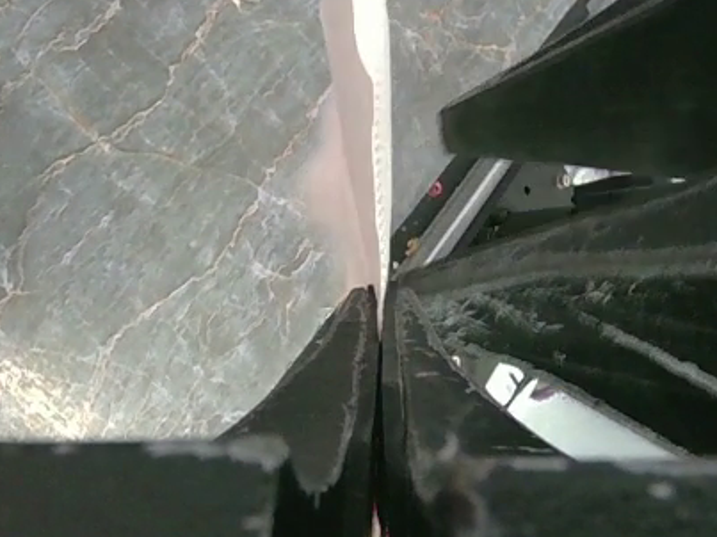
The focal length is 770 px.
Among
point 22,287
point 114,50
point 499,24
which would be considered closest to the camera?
point 22,287

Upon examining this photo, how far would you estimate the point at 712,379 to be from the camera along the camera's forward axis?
132mm

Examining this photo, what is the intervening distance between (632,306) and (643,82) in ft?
0.196

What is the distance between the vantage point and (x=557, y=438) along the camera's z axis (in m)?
0.518

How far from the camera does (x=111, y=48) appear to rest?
0.326 meters

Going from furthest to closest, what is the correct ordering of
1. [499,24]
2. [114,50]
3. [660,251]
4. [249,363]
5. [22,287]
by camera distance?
[499,24] → [249,363] → [114,50] → [22,287] → [660,251]

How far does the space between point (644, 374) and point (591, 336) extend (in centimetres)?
1.4

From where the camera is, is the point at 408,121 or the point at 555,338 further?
the point at 408,121

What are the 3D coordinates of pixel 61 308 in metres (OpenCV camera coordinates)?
(-0.116, 0.015, 0.308)

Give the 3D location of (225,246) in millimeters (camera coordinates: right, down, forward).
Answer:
(-61, -11, 359)

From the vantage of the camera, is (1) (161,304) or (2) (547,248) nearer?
(2) (547,248)

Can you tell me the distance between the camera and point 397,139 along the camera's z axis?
1.449 ft

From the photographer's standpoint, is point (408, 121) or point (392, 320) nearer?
point (392, 320)

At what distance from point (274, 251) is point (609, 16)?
0.243 meters

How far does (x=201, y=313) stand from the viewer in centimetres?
35.0

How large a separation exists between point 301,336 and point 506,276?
0.260m

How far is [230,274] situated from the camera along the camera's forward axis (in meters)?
0.361

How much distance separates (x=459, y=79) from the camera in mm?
482

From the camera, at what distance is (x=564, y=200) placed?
0.525 m

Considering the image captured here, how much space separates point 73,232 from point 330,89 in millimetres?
158

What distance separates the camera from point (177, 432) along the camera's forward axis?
340 mm

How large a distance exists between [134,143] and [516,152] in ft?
0.652

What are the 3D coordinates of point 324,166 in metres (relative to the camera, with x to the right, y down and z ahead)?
(-0.017, -0.054, 0.401)
